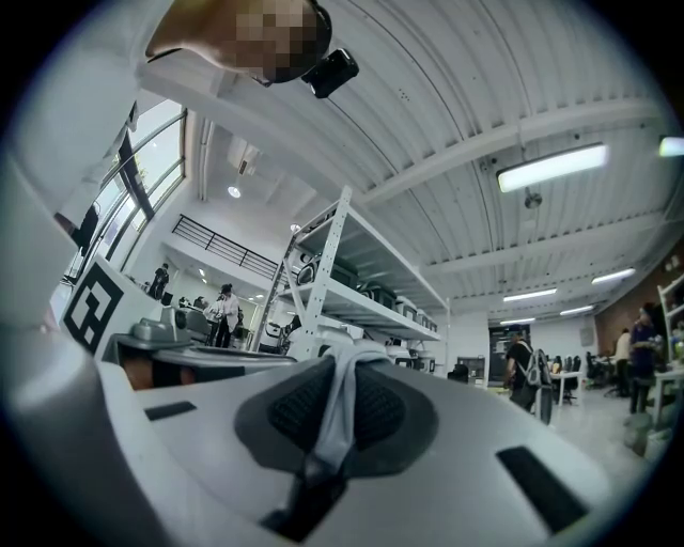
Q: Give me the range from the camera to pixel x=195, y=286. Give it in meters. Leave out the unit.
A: 5.07
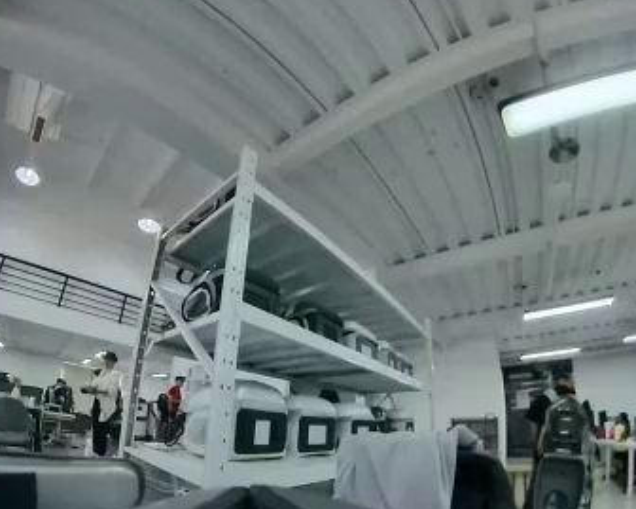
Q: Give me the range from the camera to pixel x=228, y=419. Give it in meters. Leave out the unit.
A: 0.53
